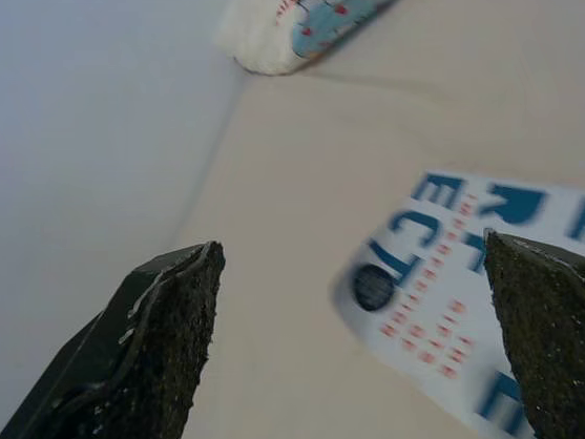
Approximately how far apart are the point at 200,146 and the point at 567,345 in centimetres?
87.2

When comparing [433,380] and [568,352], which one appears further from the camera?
[433,380]

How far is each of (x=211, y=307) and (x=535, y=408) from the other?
0.233 ft

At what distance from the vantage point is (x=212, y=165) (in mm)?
843

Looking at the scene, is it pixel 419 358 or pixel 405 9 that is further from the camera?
pixel 405 9

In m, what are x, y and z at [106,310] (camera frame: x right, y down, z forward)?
(-0.030, 0.015, 0.071)

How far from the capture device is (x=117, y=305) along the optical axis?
72 millimetres

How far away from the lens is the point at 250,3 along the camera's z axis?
0.828 m

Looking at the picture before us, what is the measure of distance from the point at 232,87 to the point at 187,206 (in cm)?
26.1

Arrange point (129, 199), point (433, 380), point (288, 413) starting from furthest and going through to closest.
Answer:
point (129, 199) > point (288, 413) > point (433, 380)

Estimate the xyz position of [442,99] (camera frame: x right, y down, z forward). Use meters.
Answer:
(0.123, -0.099, 0.345)

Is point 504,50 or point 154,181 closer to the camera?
point 504,50

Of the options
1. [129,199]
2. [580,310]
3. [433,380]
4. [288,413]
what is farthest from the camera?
[129,199]

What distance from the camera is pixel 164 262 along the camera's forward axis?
0.292 ft

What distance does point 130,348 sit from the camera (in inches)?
2.53

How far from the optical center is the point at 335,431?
30.6 cm

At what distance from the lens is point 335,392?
31.9 cm

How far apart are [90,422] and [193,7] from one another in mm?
908

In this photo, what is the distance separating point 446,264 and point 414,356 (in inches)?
2.39

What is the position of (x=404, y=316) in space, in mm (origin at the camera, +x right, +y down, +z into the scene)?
(72, 62, 274)

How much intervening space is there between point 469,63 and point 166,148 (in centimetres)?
66.8

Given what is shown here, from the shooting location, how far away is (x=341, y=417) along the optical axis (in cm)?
30.5

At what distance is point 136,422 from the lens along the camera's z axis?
0.211 feet
